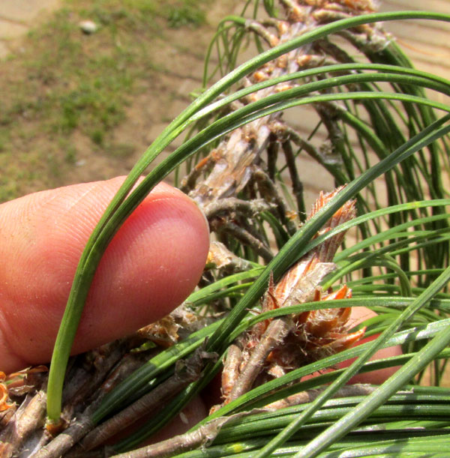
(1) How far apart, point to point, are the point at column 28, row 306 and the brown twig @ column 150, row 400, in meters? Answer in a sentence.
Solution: The 3D distance between the point at column 28, row 306 and the brown twig @ column 150, row 400 comes to 0.019 meters.
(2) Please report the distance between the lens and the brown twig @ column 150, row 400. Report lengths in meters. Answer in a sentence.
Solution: Relative to the camera, the brown twig @ column 150, row 400 sits at a depth of 0.093 meters.
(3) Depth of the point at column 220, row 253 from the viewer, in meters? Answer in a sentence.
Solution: The camera sees the point at column 220, row 253 at a depth of 0.109 meters.
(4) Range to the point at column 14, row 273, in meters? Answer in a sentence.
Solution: The distance between the lens and the point at column 14, row 273 is 0.094 meters.
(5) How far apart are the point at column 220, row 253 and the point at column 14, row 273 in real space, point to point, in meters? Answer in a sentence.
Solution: Going straight from the point at column 220, row 253 to the point at column 14, row 273 covers 0.029 meters.
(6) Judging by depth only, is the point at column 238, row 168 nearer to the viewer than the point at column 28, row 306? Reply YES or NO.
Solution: NO
